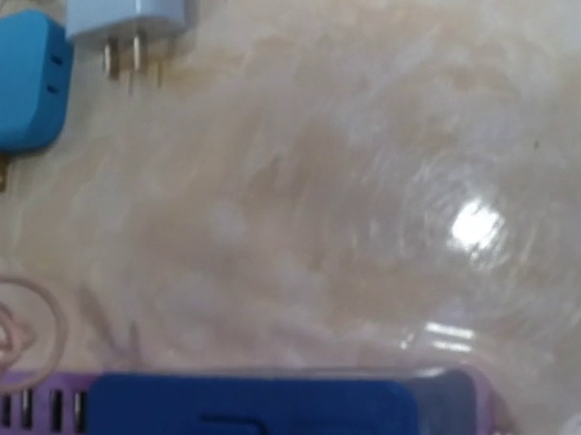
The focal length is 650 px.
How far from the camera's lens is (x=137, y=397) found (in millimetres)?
107

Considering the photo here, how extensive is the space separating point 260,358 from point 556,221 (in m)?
0.095

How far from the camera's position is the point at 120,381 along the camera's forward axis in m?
0.109

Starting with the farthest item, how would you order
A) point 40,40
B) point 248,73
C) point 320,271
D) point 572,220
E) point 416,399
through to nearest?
point 40,40 → point 248,73 → point 320,271 → point 572,220 → point 416,399

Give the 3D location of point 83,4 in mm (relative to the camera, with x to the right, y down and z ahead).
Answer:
(-73, -75, 219)

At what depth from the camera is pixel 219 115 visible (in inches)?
8.64

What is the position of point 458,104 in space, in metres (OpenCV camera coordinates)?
(0.050, -0.033, 0.187)

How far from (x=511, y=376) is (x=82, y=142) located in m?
0.173

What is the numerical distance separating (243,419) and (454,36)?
0.140 metres

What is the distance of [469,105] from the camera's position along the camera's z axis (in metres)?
0.186

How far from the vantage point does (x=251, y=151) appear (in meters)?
0.212

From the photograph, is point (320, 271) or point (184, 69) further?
point (184, 69)

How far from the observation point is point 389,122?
195 millimetres

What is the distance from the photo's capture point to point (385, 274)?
18.6 cm

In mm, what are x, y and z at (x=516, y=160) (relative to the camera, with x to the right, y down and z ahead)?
(64, -16, 178)

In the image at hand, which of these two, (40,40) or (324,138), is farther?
(40,40)

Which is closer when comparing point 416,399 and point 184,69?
point 416,399

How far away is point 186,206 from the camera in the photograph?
0.714 ft

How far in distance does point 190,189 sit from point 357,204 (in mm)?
59

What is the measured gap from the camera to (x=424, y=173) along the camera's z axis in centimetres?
18.8

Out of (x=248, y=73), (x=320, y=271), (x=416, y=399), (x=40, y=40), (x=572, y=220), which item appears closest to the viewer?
(x=416, y=399)

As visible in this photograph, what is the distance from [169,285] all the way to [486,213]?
104 millimetres

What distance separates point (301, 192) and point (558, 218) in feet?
0.253
